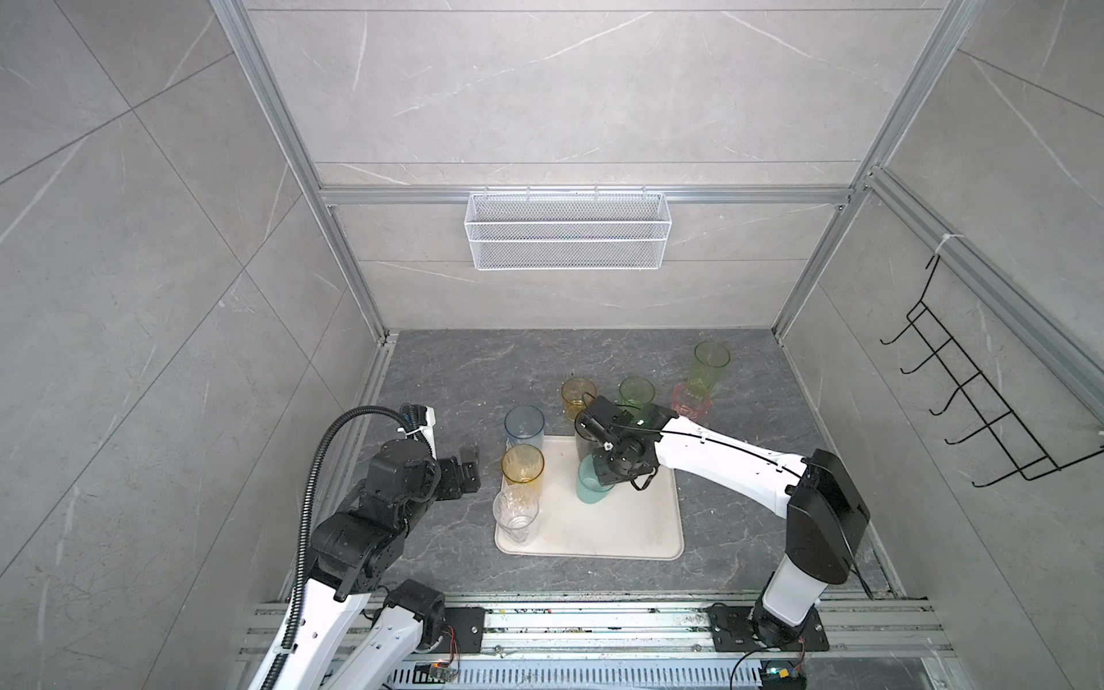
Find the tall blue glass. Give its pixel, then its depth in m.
(525, 419), 0.874 m
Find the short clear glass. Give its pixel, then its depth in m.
(515, 516), 0.878 m
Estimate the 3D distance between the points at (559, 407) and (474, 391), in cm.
22.9
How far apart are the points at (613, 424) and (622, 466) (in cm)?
8.3
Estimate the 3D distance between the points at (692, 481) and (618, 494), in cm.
17.0
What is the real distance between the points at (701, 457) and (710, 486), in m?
0.445
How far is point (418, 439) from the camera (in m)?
0.576
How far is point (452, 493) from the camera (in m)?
0.614
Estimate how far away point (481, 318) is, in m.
1.250
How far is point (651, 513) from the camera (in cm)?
88.8
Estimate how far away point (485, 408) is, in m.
1.067
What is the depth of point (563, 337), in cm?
122.5
